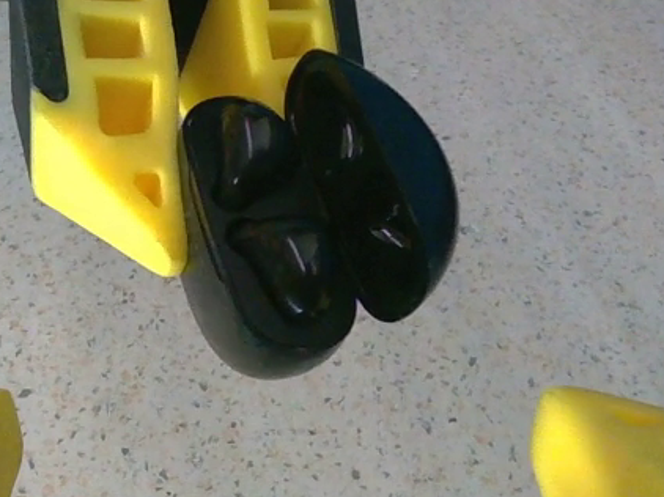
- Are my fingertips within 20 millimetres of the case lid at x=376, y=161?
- nope
